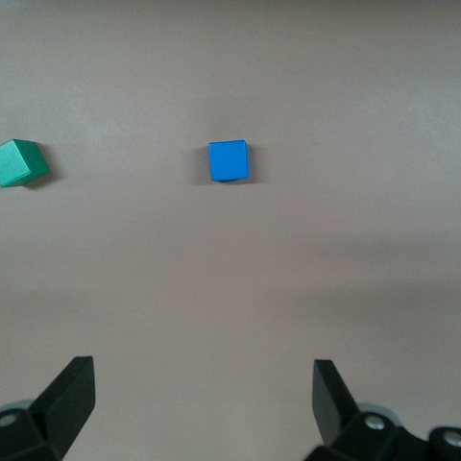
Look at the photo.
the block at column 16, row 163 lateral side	Left
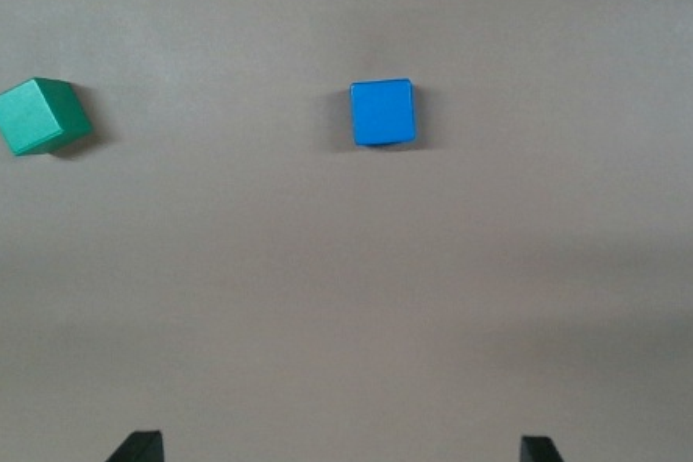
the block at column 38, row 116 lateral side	Left
